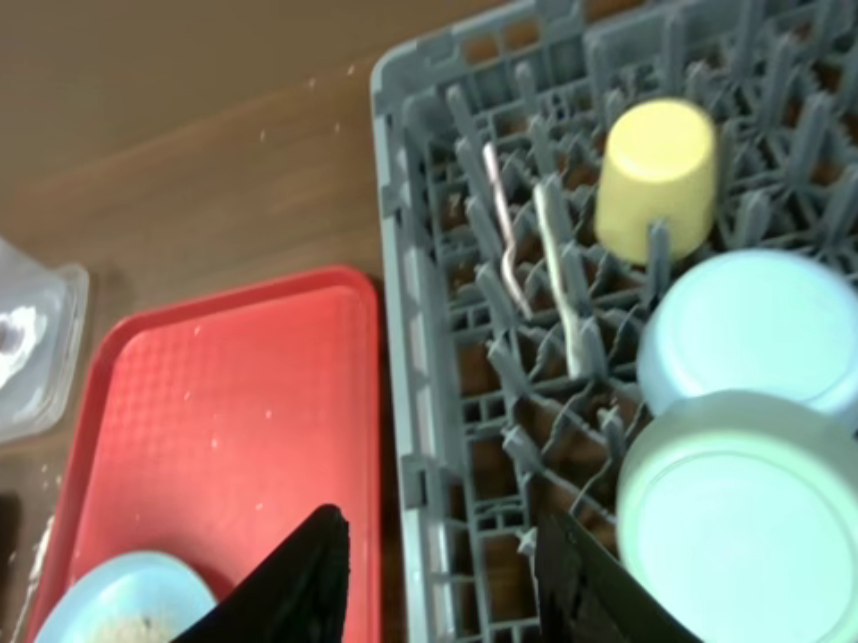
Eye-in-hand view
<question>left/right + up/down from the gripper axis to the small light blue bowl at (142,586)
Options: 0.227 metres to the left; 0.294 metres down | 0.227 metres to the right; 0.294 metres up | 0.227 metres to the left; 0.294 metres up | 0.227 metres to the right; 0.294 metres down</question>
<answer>0.227 metres to the left; 0.294 metres down</answer>
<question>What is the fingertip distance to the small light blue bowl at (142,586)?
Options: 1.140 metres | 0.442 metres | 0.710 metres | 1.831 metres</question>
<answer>0.442 metres</answer>
